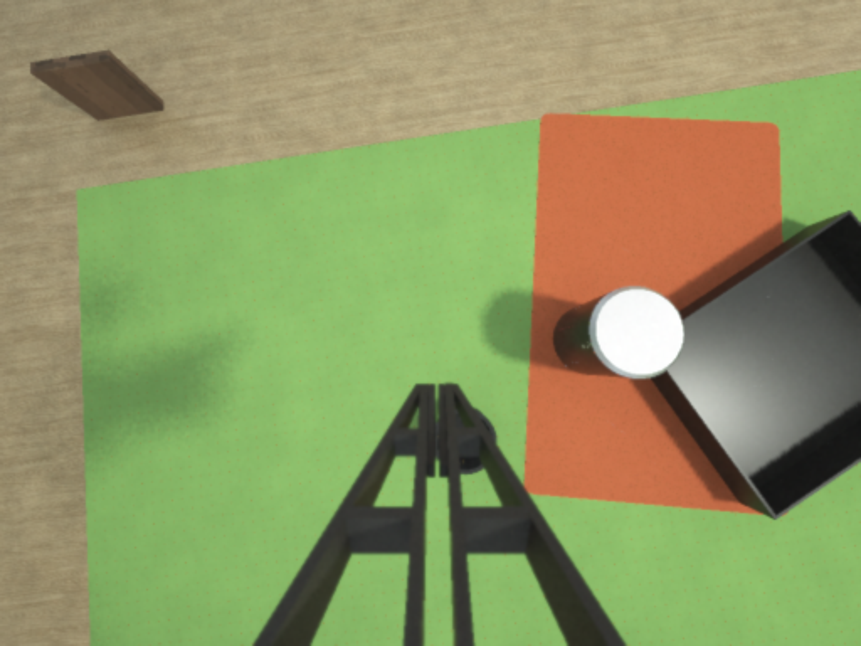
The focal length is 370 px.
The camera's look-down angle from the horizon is 83°.
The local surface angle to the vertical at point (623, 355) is 90°.
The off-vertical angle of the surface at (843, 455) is 0°.
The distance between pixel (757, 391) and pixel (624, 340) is 21.8 centimetres.
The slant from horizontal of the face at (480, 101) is 0°.
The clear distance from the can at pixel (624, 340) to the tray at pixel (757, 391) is 0.6 centimetres.
